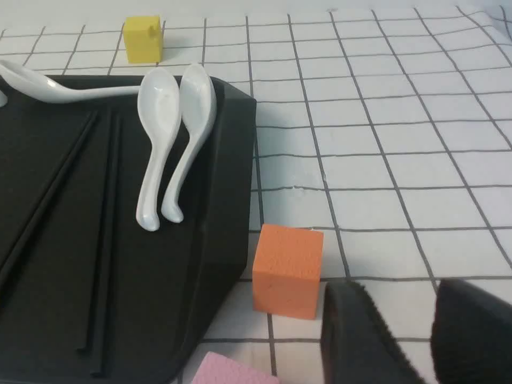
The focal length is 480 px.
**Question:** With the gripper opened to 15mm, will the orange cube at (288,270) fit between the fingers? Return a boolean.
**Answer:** False

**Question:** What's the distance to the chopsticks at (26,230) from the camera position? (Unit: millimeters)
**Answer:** 347mm

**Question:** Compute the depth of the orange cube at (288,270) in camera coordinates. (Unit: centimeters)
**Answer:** 25.9cm

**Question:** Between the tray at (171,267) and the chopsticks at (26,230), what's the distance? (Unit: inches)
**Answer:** 4.4in

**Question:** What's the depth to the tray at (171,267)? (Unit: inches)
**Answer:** 12.3in

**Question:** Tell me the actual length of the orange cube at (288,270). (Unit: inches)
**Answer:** 2.0in

